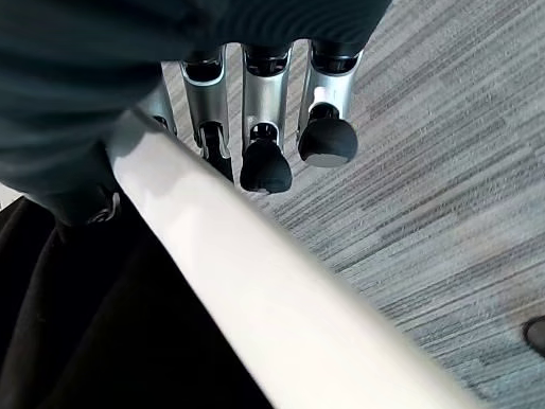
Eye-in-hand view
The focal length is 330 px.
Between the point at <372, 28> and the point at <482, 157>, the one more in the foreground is the point at <372, 28>.
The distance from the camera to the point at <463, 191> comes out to 25 inches.
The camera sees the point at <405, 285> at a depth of 27 inches.
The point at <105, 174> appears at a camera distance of 3 inches.
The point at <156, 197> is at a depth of 3 inches.
